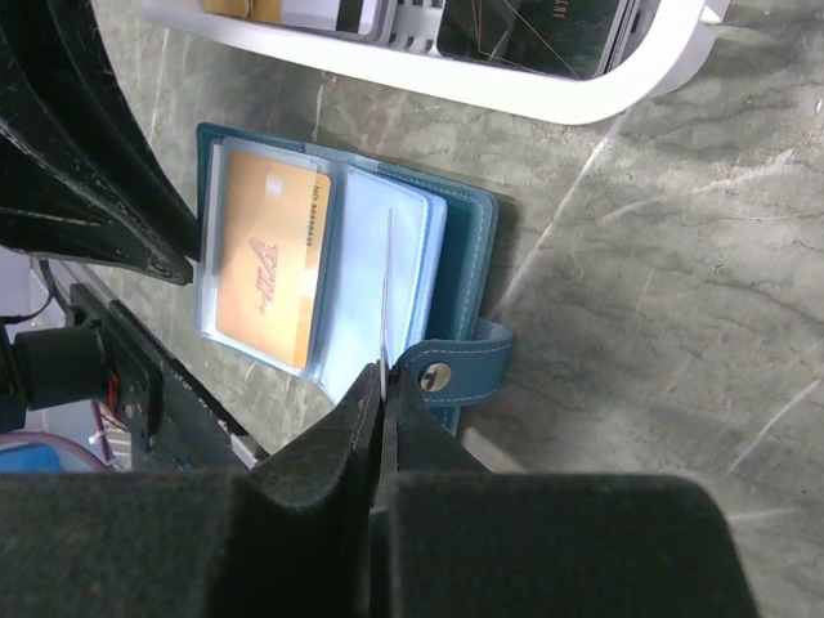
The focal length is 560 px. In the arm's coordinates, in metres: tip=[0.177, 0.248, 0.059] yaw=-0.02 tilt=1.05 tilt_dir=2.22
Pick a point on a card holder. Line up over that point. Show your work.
Card holder: pixel (457, 357)
Where the gripper would land: (486, 355)
Offset right in the picture ≈ 0.009 m, after correcting for the viewing angle (in raw pixels, the point is left of the landing spot)
Offset up in the picture ≈ 0.004 m
Picture right, in the arm's axes = (cos(yaw), sin(yaw)) = (cos(-0.02), sin(-0.02)) = (1.000, -0.020)
Picture up, in the arm's axes = (-sin(yaw), cos(yaw)) = (0.020, 1.000)
Move = offset right * picture right + offset up * picture up = 0.009 * (1.000, -0.020) + 0.004 * (0.020, 1.000) = (0.009, 0.004) m
Target = tip + move = (0.177, 0.248) + (0.009, 0.004) = (0.186, 0.252) m
Distance to move = sqrt(0.009^2 + 0.004^2) = 0.010 m
Lined up before the move (within 0.02 m)? 0.010 < 0.02, so yes
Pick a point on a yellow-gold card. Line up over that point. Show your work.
Yellow-gold card: pixel (276, 192)
Where the gripper would land: (486, 355)
Offset right in the picture ≈ -0.100 m
Offset up in the picture ≈ 0.056 m
Picture right, in the arm's axes = (cos(yaw), sin(yaw)) = (cos(-0.02), sin(-0.02)) = (1.000, -0.020)
Picture up, in the arm's axes = (-sin(yaw), cos(yaw)) = (0.020, 1.000)
Move = offset right * picture right + offset up * picture up = -0.100 * (1.000, -0.020) + 0.056 * (0.020, 1.000) = (-0.099, 0.058) m
Target = tip + move = (0.177, 0.248) + (-0.099, 0.058) = (0.078, 0.306) m
Distance to move = sqrt((-0.099)^2 + 0.058^2) = 0.115 m
Lined up before the move (within 0.02 m)? 0.115 >= 0.02, so no
